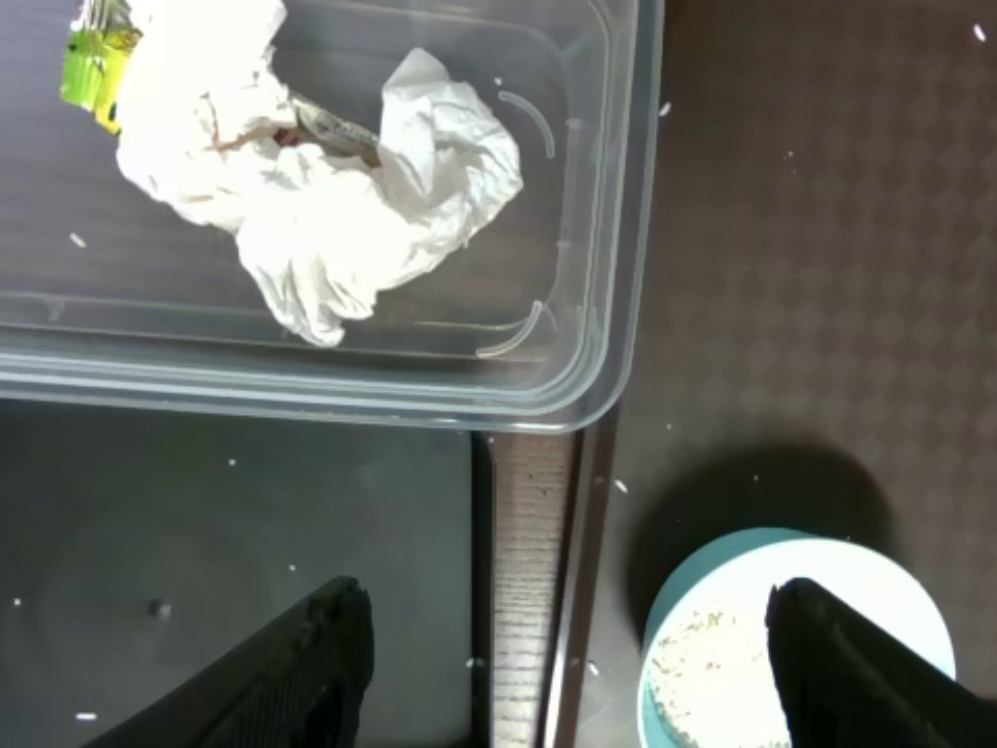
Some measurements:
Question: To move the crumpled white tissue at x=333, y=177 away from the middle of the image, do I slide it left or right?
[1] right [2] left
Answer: [2]

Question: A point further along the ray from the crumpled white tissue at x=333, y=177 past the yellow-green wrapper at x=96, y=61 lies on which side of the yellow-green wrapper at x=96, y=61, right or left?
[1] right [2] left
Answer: [2]

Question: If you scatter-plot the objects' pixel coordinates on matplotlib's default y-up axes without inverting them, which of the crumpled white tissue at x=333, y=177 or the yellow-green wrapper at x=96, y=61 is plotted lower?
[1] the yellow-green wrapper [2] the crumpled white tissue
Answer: [1]

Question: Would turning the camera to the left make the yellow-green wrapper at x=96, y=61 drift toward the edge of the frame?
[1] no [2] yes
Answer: [1]

